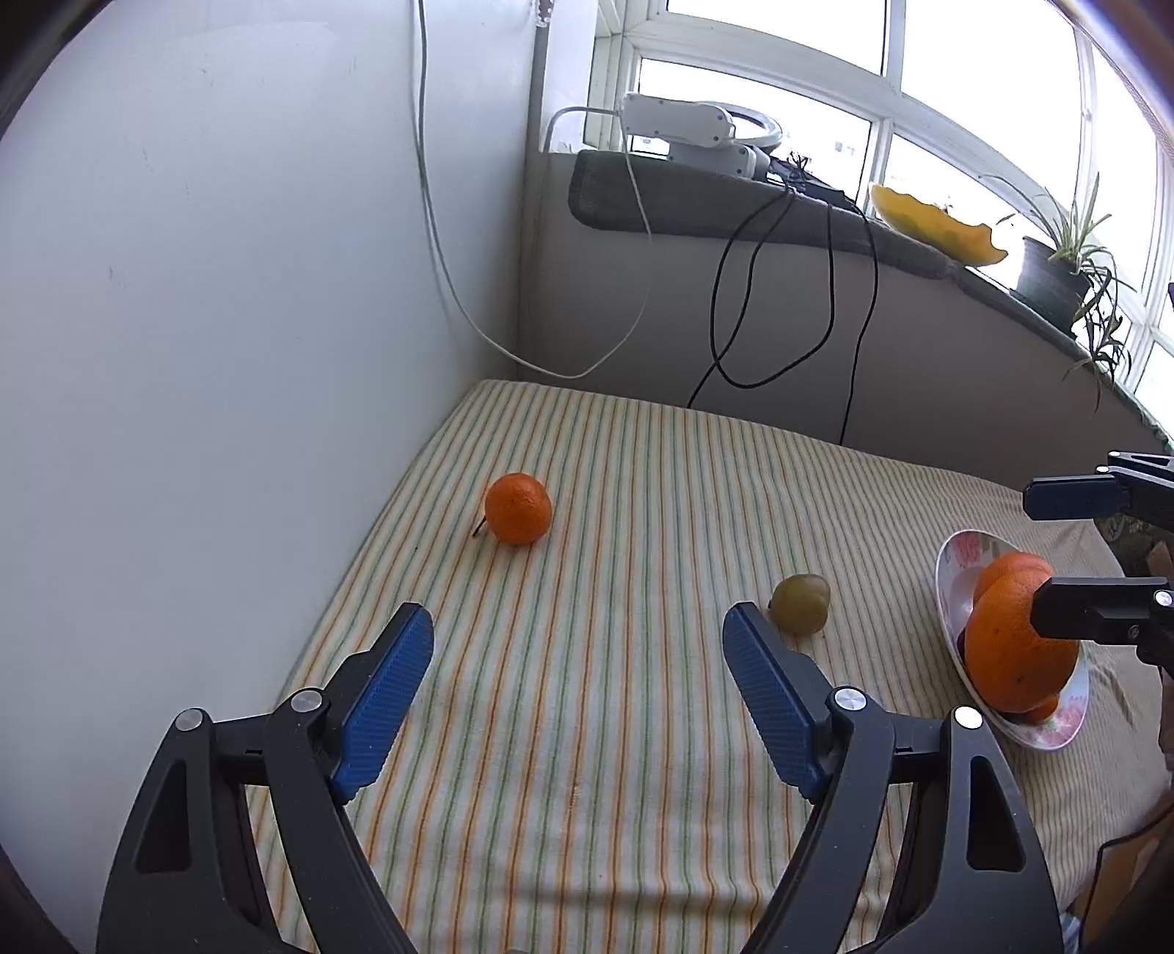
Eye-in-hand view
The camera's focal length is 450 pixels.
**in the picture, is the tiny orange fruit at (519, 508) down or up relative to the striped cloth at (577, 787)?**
Up.

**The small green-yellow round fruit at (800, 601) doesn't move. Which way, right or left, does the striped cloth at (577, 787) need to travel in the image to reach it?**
Right.

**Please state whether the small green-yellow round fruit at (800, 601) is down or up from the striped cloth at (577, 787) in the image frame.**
Up.

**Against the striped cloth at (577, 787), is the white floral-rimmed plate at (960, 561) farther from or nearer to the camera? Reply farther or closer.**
Farther.

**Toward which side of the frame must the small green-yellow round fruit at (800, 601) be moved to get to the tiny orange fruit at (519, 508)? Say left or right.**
Left.

